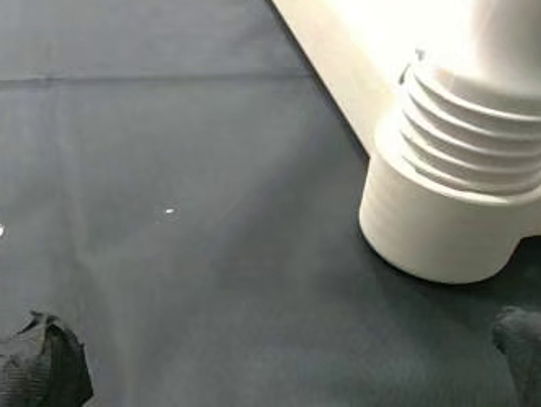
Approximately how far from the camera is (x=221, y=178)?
23.4cm

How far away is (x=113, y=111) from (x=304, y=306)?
12.1 cm

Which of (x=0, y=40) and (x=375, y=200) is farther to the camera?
(x=0, y=40)

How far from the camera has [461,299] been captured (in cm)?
19.5

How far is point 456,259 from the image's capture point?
19.1 centimetres

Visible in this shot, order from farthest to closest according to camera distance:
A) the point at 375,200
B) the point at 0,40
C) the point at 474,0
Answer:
the point at 0,40, the point at 375,200, the point at 474,0

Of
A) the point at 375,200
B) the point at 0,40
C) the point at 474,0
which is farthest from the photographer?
the point at 0,40

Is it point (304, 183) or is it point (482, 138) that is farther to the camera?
point (304, 183)

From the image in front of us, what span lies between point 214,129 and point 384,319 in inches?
4.25

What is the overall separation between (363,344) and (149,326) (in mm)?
59

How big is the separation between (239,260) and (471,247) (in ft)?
0.221

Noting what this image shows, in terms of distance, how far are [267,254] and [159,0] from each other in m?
0.195

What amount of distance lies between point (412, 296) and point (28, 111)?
161 millimetres

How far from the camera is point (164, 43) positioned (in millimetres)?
311

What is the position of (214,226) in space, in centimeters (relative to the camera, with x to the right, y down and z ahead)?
(-1.8, 0.8, 21.3)

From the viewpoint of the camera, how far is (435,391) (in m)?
0.169

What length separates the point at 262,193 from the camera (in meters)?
0.229

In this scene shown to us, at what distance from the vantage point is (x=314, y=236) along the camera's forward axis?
0.700 ft

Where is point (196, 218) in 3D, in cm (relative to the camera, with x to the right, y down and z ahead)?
(-2.4, 0.5, 21.5)

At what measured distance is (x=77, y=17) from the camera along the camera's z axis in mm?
325

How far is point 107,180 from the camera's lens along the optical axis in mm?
227

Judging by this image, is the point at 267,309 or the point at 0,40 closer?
the point at 267,309

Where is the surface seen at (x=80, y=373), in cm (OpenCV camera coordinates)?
(-3.0, 2.6, 10.0)
